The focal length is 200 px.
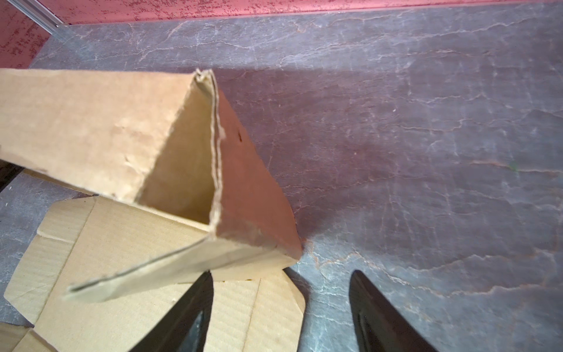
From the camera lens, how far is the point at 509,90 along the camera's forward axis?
19.1cm

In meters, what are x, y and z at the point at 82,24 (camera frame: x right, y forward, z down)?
(-0.487, 0.490, -0.343)

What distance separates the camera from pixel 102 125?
0.08 m

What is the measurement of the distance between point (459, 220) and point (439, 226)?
16 millimetres

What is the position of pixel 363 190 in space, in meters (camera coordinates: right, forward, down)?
(0.085, 0.197, 0.017)

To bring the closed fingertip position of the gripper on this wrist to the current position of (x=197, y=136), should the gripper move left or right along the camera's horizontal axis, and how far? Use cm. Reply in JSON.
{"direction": "left", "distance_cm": 3.2}

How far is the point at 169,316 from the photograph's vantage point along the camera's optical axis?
6.8 cm

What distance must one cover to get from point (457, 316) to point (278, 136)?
0.22 m

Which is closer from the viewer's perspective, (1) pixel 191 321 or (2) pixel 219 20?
(1) pixel 191 321

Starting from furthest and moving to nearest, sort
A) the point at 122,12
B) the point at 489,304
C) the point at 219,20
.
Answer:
the point at 122,12 > the point at 219,20 > the point at 489,304

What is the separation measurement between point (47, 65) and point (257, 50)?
53.8 cm

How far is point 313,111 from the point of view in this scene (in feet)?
0.79

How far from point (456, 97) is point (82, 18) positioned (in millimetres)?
816

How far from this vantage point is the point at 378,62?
23.8 centimetres

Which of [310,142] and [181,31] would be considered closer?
[310,142]

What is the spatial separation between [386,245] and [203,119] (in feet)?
0.59

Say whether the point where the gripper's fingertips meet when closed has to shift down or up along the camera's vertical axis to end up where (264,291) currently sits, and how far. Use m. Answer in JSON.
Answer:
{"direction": "down", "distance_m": 0.056}

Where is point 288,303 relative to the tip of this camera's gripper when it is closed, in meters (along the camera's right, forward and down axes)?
(0.009, 0.085, 0.061)

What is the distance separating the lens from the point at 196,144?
7.9cm

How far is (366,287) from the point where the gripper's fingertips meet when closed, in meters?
0.04

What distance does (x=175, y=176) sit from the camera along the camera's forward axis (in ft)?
0.24

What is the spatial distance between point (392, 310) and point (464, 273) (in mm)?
142

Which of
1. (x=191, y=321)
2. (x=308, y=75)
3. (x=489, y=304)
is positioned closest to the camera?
(x=191, y=321)

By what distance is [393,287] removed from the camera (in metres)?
0.17

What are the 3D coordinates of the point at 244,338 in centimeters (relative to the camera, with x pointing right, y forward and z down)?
(-3.0, 18.1, 14.3)

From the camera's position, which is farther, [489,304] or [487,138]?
[487,138]

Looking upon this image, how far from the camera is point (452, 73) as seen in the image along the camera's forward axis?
8.30 inches
